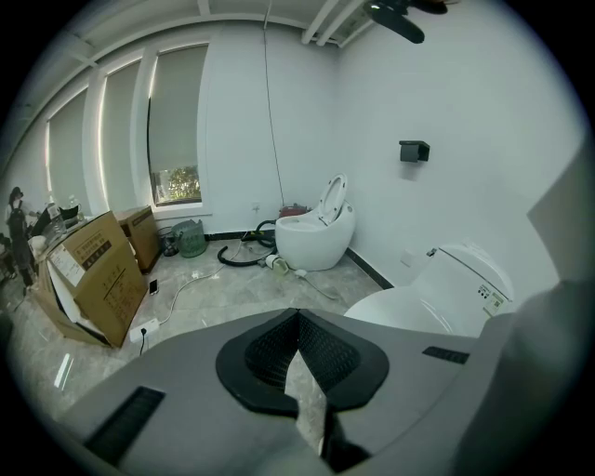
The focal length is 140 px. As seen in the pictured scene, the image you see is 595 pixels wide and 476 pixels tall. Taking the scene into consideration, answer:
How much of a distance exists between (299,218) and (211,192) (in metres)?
1.090

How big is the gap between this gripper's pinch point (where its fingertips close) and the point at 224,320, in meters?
0.912

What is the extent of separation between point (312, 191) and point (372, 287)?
4.356 ft

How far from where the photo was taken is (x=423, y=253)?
75.6 centimetres

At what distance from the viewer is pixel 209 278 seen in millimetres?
1064

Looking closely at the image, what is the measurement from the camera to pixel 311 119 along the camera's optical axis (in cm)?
138.9

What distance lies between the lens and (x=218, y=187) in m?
1.456

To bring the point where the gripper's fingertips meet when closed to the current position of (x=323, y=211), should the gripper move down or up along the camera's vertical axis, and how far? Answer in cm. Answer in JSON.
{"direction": "up", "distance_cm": 29.8}

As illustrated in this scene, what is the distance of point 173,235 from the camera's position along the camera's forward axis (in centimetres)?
111.8

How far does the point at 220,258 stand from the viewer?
1288 mm

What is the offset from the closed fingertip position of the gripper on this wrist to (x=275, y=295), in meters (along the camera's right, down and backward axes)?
(-0.170, 0.379, -0.878)

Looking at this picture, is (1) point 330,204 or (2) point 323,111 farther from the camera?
(2) point 323,111

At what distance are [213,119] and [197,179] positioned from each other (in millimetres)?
772

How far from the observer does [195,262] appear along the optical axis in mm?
1229

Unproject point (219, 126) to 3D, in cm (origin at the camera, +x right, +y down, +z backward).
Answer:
(-84.9, -121.1, -117.9)

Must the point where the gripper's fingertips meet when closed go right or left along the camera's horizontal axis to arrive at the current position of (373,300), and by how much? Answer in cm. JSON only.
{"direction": "right", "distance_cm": 25.1}

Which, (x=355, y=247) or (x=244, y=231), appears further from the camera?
(x=244, y=231)

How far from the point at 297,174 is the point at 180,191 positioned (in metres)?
1.600

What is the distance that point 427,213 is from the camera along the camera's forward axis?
2.346ft

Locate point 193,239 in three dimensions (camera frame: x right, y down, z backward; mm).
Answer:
(-1086, 24, -1274)

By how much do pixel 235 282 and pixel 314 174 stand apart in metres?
1.521

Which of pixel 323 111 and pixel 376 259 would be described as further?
pixel 323 111

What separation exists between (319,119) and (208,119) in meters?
1.282

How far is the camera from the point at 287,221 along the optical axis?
1.302 meters

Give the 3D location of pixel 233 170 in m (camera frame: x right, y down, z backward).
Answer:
(-0.730, -0.766, -1.438)
